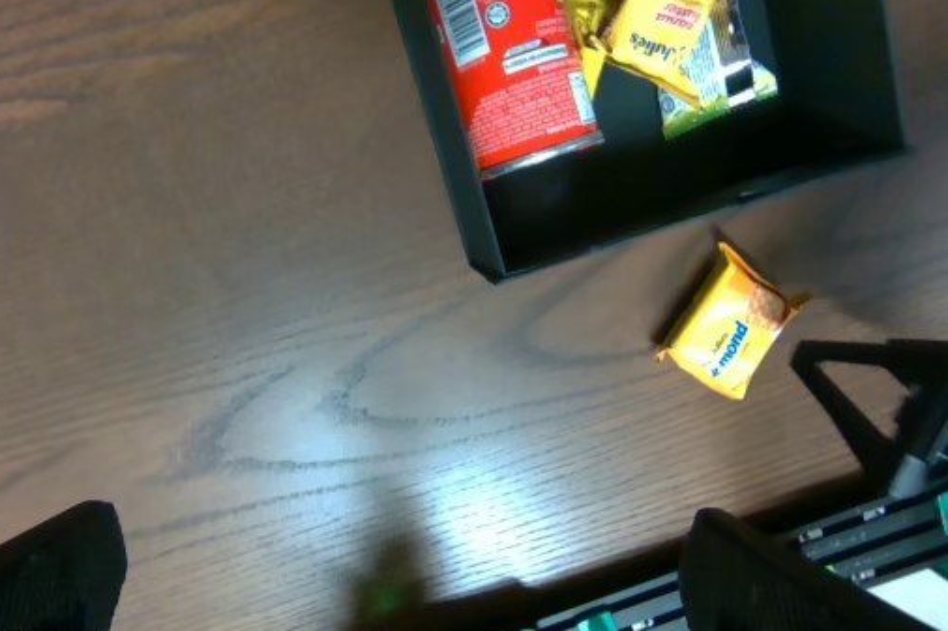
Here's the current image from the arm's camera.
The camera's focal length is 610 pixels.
If something struck the yellow wrapper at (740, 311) on its left as seen in the photo, would the yellow wrapper move toward the middle or the edge of the frame? The edge.
Do you disagree or agree: the gripper isn't to the left of the yellow wrapper in the wrist camera image. Disagree.
